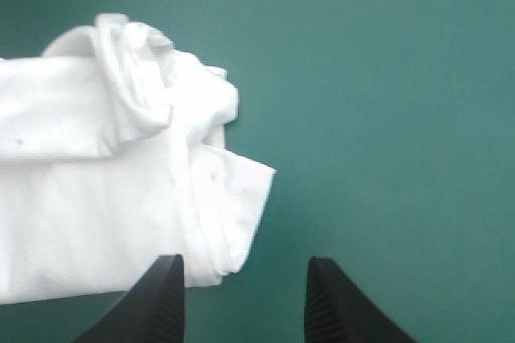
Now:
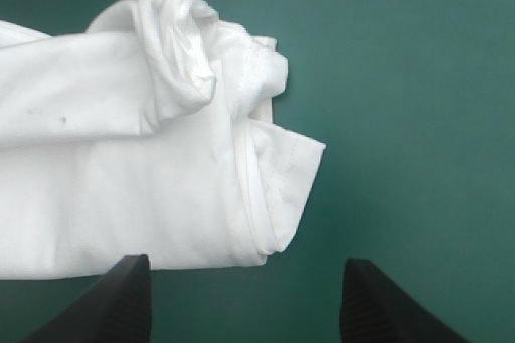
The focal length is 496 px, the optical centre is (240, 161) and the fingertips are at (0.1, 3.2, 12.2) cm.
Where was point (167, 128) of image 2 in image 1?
[127, 151]
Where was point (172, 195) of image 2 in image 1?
[131, 217]
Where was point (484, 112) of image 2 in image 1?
[411, 141]
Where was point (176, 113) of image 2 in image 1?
[136, 136]
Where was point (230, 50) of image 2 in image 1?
[185, 78]
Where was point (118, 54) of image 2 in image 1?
[75, 79]
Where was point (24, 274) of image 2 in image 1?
out of view
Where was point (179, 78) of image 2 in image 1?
[138, 103]
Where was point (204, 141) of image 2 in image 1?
[162, 164]
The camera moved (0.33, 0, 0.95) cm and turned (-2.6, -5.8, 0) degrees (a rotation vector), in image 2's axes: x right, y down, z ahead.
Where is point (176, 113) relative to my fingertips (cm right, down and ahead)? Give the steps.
In image 1: (136, 136)
Lens distortion: small
With the camera's turn undone = (136, 136) rotated by (2.6, 5.8, 0) degrees = (187, 114)
Parallax in x = 187 - 176 = 11 px
Pixels from centre = 187 - 240 = -53 px
Depth = (focal length * move right - pixels from centre * move ahead) / parallax = (496 * 0.33 - (-53) * 0.95) / 11 = (163.68 - (-50.35)) / 11 = 214.03 / 11 = 19.5 cm
Right of the camera = (x - centre x) * depth / focal length = (176 - 240) * 19.5 / 496 = -2.5 cm
Down from the camera = (y - centre y) * depth / focal length = (113 - 161) * 19.5 / 496 = -1.9 cm
Offset = (right, down, depth) - fingertips = (-2.5, -1.9, 19.5) - (0.1, 3.2, 12.2) = (-2.6, -5.1, 7.3) cm
Between the fingers? no
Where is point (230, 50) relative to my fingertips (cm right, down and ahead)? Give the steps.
In image 1: (185, 78)
Lens distortion: small
With the camera's turn undone = (185, 78) rotated by (2.6, 5.8, 0) degrees = (235, 55)
Parallax in x = 235 - 230 = 5 px, too small to triangulate
Depth by eye ≈ 22.9 cm
Right of the camera = (x - centre x) * depth / focal length = (230 - 240) * 22.9 / 496 = -0.5 cm
Down from the camera = (y - centre y) * depth / focal length = (50 - 161) * 22.9 / 496 = -5.1 cm
Offset = (right, down, depth) - fingertips = (-0.5, -5.1, 22.9) - (0.1, 3.2, 12.2) = (-0.6, -8.3, 10.7) cm
Between the fingers? no
